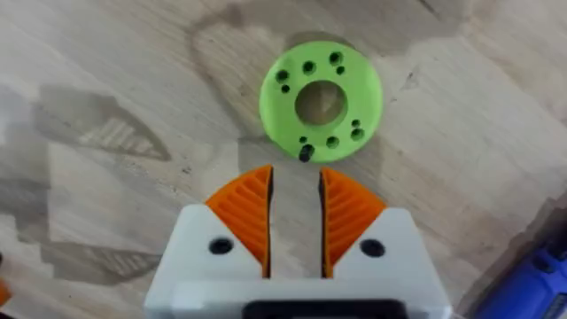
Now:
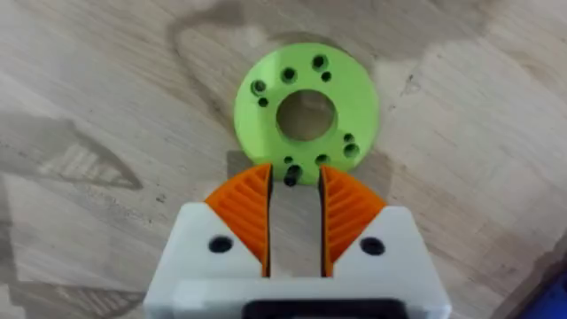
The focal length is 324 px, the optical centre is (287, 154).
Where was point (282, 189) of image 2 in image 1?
[295, 165]
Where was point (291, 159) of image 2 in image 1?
[305, 139]
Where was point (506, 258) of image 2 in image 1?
[484, 237]
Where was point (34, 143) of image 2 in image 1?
[78, 115]
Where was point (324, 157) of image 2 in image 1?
[334, 139]
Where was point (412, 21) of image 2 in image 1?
[415, 27]
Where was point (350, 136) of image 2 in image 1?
[357, 122]
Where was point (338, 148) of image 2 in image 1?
[347, 132]
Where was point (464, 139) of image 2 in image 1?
[453, 131]
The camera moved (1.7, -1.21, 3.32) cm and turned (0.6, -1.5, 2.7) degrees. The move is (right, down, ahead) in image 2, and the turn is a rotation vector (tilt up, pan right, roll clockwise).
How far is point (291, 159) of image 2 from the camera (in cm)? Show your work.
Same point in image 1: (305, 139)
Lens distortion: small
Without the rotation = (305, 139) rotated by (-0.6, 1.5, -2.7) degrees = (313, 141)
Parallax in x = 313 - 291 = 22 px
Pixels from centre = 313 - 287 = 26 px
Depth = (focal length * move right - pixels from centre * move ahead) / parallax = (324 * 1.7 - 26 * 3.32) / 22 = (550.8 - 86.32) / 22 = 464.48 / 22 = 21.1 cm
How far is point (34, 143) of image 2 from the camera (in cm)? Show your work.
Same point in image 1: (78, 115)
Lens distortion: small
Without the rotation = (78, 115) rotated by (-0.6, 1.5, -2.7) degrees = (89, 129)
Parallax in x = 89 - 34 = 55 px
Pixels from centre = 89 - 287 = -198 px
Depth = (focal length * move right - pixels from centre * move ahead) / parallax = (324 * 1.7 - (-198) * 3.32) / 55 = (550.8 - (-657.36)) / 55 = 1208.16 / 55 = 22.0 cm
